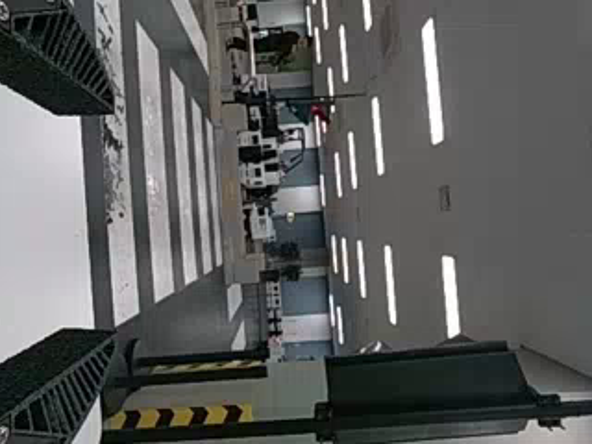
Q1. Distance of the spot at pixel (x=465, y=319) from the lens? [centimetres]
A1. Approximately 393.7 centimetres.

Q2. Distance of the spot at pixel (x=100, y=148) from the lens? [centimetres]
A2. Approximately 229.8 centimetres.

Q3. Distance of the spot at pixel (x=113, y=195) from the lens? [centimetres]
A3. Approximately 243.2 centimetres.

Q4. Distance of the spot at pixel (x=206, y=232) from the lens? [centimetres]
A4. Approximately 523.8 centimetres.

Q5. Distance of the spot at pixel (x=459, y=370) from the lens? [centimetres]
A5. Approximately 155.9 centimetres.

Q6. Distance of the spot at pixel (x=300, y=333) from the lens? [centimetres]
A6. Approximately 1239.5 centimetres.

